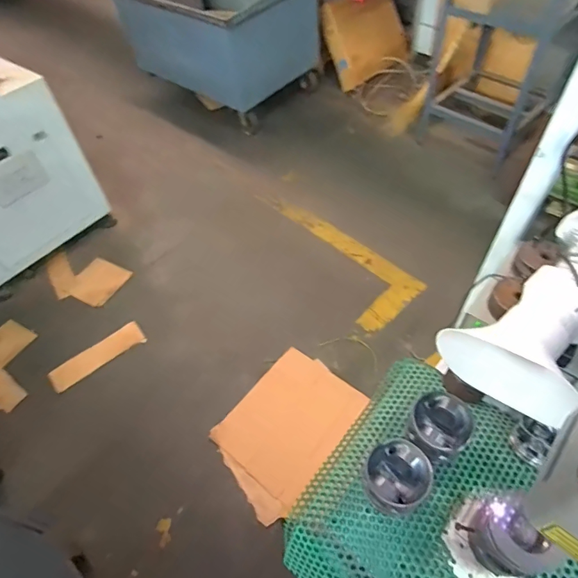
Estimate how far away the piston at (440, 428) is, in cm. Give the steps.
Edge pixels: (416, 402), (462, 448)
Physical size ≈ 10.2 cm
Apparent size = √((462 - 416)² + (448 - 402)²) = 65 px
Focal length ≈ 410 px
Distance from the camera = focal length · physical size / apparent size = 410 · 10.2 / 65 = 64.3 cm
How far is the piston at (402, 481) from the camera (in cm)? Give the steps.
Edge pixels: (398, 438), (398, 515)
Physical size ≈ 11.1 cm
Apparent size = 515 - 438 = 77 px
Distance from the camera = focal length · physical size / apparent size = 410 · 11.1 / 77 = 59.1 cm
